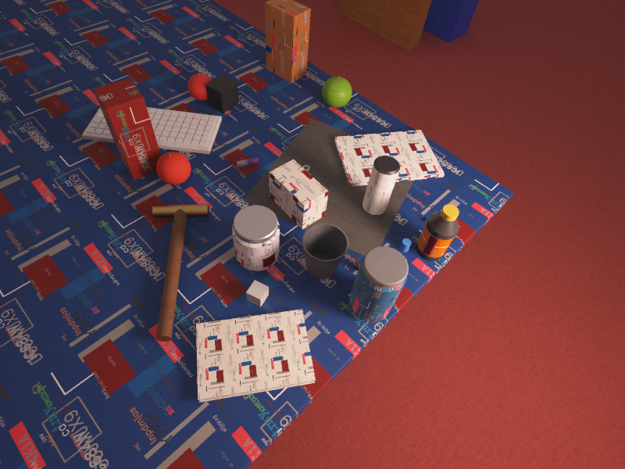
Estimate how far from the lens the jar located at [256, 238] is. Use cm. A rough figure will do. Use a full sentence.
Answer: Seen from the camera, the jar located at [256, 238] lies at a depth of 71 centimetres.
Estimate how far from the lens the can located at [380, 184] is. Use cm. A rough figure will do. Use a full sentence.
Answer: Seen from the camera, the can located at [380, 184] lies at a depth of 81 centimetres.
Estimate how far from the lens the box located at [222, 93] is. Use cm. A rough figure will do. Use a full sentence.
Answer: Seen from the camera, the box located at [222, 93] lies at a depth of 101 centimetres.
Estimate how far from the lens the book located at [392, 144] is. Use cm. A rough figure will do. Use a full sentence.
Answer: Seen from the camera, the book located at [392, 144] lies at a depth of 102 centimetres.
